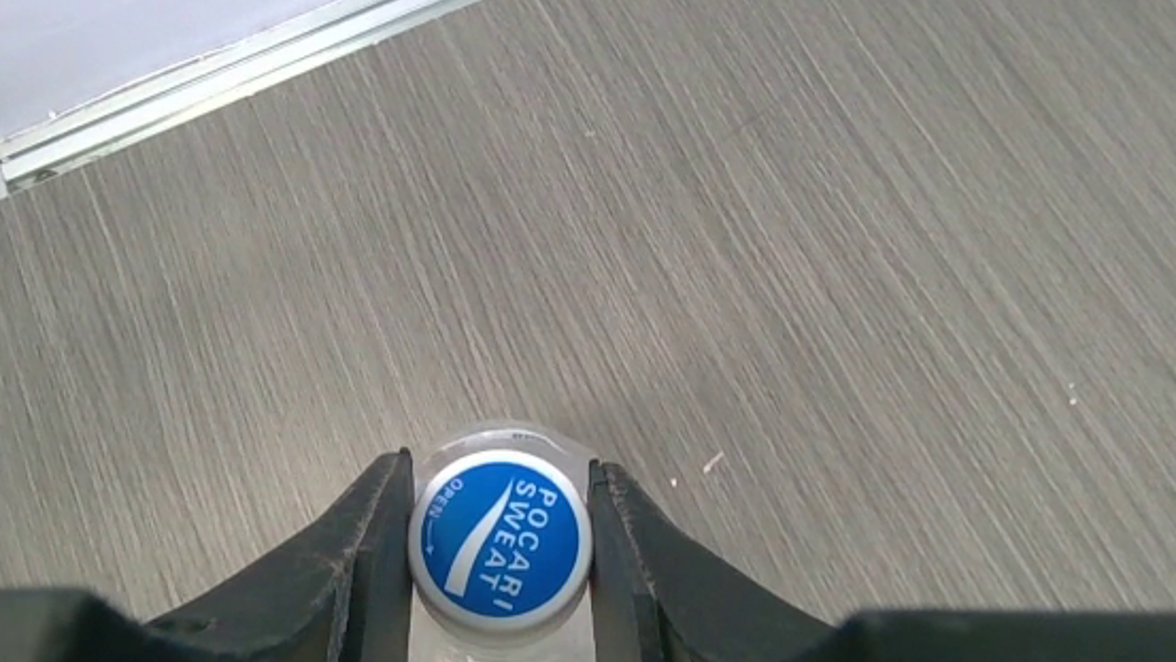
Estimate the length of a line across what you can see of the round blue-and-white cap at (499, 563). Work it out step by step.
Real size ≈ 2.9 cm
Endpoints: (499, 450), (499, 635)
Size in the image = 635 − 450 = 185 px
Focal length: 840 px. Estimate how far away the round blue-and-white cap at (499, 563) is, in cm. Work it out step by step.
Distance = focal length × real size ÷ size in the image = 840 × 2.9 ÷ 185 = 13.2 cm
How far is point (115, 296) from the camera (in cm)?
36.1
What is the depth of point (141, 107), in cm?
40.8
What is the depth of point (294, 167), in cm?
37.3
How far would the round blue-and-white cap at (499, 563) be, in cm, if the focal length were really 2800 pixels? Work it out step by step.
Distance = focal length × real size ÷ size in the image = 2800 × 2.9 ÷ 185 = 43.9 cm
